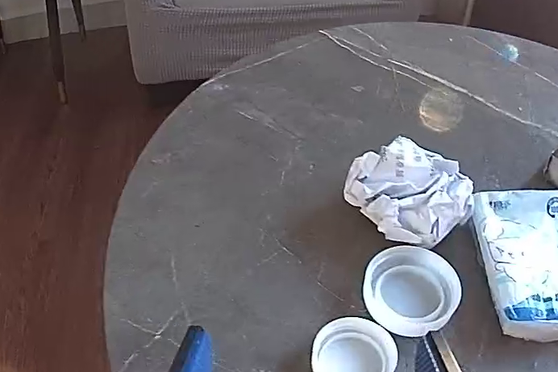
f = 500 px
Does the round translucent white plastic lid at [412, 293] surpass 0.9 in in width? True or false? true
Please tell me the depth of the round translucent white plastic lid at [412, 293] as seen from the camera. The camera is 206 mm from the round translucent white plastic lid at [412, 293].
